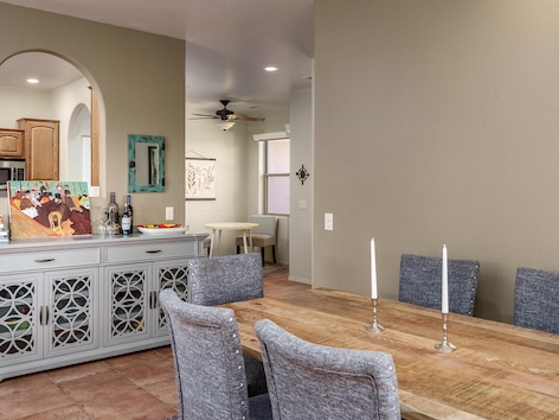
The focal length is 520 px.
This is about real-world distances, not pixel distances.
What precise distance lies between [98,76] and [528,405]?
3.85m

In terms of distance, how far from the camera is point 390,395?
3.71 ft

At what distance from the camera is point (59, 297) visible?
3.64 metres

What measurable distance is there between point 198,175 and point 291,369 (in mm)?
8017

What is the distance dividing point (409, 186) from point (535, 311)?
1.04 metres

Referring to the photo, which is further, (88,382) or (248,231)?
(248,231)

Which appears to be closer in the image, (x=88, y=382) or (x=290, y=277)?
(x=88, y=382)

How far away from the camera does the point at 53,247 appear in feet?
11.8

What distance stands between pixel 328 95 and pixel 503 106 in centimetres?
125

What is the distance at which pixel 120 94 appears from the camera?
167 inches

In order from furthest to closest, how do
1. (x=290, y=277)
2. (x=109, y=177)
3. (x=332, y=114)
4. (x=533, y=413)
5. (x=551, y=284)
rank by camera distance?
1. (x=290, y=277)
2. (x=109, y=177)
3. (x=332, y=114)
4. (x=551, y=284)
5. (x=533, y=413)

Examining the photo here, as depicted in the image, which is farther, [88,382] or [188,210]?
[188,210]

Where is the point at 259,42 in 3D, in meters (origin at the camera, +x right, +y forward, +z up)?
(-0.18, 4.66, 1.52)

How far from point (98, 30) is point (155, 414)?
2947 mm

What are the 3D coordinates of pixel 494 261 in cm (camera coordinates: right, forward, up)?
(108, 260, -26)

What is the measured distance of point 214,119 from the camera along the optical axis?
27.0 ft

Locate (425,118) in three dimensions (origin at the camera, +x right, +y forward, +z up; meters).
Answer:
(0.82, 2.88, 0.51)

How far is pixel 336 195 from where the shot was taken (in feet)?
11.3

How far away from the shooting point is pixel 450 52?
109 inches

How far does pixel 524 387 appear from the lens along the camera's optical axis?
139cm

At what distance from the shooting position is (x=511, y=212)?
8.29ft

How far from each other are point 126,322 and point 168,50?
2336 mm

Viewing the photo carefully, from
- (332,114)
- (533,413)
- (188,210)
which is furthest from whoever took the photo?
(188,210)
